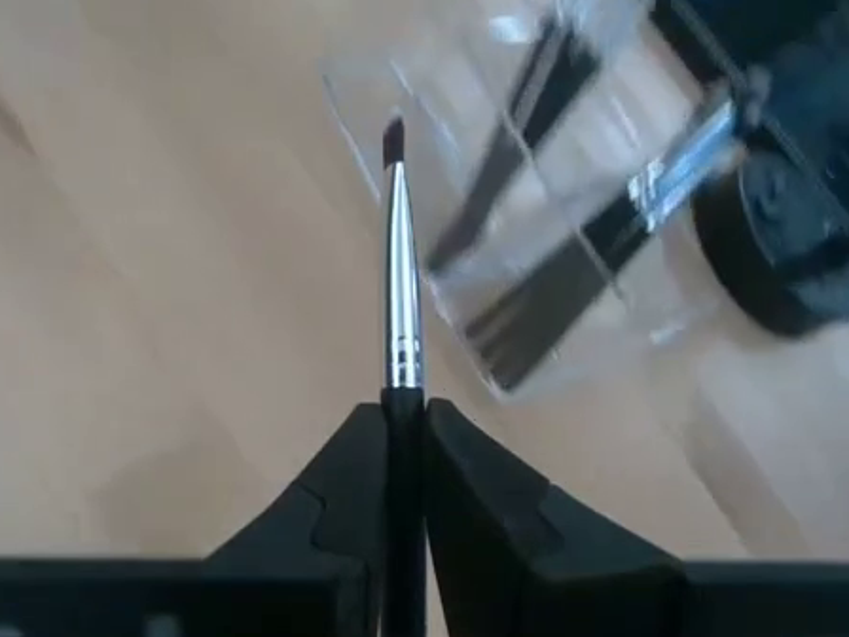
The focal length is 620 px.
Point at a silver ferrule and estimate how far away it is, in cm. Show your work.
Location: (662, 186)
Endpoints: (639, 210), (736, 106)
Apparent size = sqrt((736 - 639)^2 + (210 - 106)^2) = 142 px
Physical size: about 5.0 cm
Distance from the camera = focal length * physical size / apparent size = 620 * 5.0 / 142 = 21.8 cm
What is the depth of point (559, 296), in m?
0.25
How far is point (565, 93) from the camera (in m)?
0.25
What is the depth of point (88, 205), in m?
0.22
